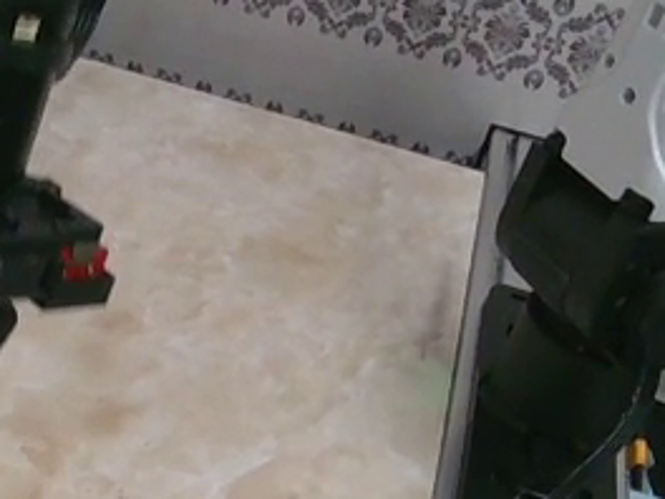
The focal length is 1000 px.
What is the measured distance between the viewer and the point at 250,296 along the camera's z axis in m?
0.546

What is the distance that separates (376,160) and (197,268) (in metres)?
0.192

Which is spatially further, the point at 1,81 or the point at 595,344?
the point at 595,344

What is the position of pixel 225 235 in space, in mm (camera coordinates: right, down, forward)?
(-64, -8, 589)

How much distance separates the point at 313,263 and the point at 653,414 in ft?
0.650

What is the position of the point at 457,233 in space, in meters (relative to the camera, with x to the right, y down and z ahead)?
(0.076, -0.009, 0.650)

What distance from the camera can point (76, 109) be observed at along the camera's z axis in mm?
668

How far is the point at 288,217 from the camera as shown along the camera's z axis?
0.620m

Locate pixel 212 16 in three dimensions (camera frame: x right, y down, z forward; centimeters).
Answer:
(-9.3, -17.8, 77.1)

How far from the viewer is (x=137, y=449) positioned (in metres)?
0.436

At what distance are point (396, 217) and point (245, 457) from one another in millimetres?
242

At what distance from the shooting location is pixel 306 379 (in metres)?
0.502

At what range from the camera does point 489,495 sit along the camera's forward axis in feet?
1.494

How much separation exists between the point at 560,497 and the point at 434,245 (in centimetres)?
21.3

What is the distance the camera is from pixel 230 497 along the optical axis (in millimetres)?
428

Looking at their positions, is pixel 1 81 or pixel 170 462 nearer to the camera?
pixel 1 81

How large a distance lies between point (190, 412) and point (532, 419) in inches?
6.29

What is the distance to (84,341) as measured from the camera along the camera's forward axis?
0.484 m

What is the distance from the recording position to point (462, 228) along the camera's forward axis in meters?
0.655
